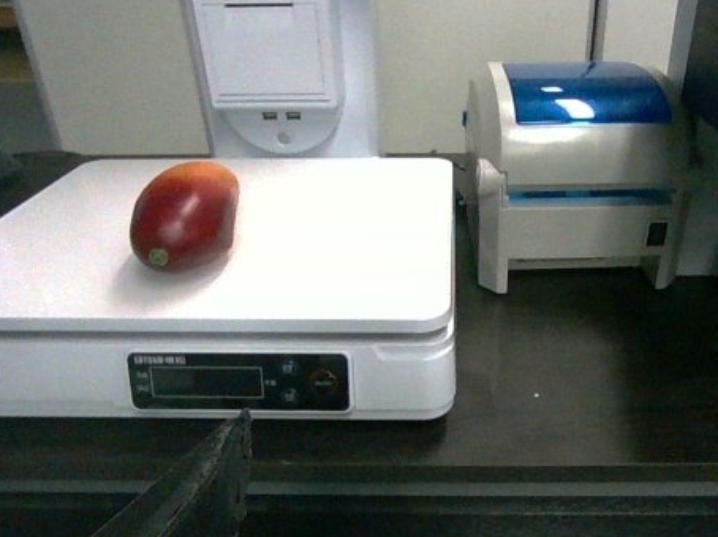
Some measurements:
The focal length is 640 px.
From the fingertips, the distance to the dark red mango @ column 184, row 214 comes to 335 mm.
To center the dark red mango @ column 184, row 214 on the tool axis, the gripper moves 171 mm left and 82 mm down.
